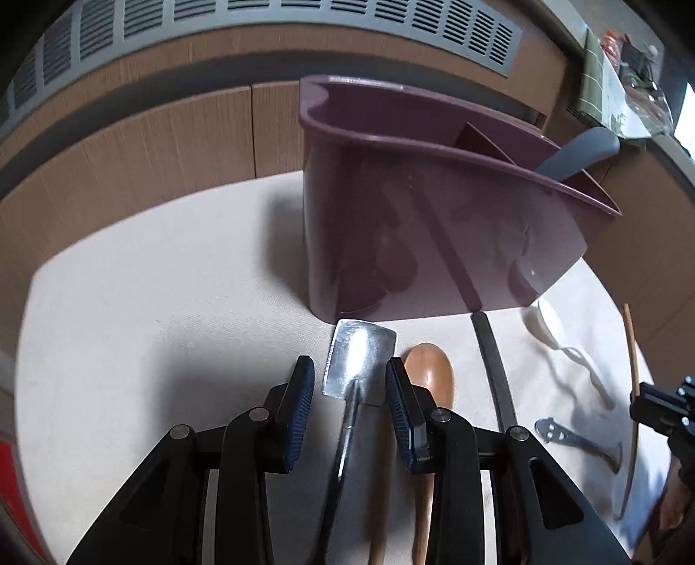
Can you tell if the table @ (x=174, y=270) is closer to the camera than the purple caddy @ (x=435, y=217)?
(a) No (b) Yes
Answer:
(a)
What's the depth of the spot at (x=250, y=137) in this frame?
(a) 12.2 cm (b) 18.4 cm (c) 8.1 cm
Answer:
(b)
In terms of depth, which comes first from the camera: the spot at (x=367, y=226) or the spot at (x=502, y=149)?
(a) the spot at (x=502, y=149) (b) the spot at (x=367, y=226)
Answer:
(b)
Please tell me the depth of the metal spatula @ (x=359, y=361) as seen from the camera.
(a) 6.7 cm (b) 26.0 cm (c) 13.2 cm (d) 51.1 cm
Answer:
(c)
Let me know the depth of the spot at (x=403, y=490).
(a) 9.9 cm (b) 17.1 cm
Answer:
(a)
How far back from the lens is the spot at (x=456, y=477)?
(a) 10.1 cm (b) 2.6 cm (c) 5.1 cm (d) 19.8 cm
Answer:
(c)
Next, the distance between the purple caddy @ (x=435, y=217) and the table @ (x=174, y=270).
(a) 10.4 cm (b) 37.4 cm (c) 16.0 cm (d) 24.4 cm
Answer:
(c)
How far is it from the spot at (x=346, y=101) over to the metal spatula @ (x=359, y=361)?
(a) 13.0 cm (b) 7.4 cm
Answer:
(a)
